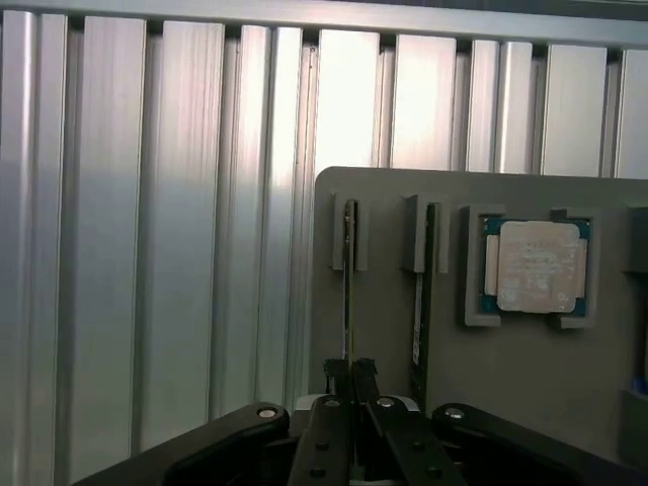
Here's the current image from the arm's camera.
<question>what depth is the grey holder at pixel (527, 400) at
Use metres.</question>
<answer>0.202 metres.</answer>
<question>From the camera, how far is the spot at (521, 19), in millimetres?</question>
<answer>207 millimetres.</answer>
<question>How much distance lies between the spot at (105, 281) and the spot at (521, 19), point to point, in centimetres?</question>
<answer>25.7 centimetres.</answer>
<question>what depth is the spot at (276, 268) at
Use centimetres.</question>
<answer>20.7 centimetres.</answer>
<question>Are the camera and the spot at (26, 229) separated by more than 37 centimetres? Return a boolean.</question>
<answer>False</answer>
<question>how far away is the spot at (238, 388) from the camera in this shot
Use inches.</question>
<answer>8.2 inches.</answer>
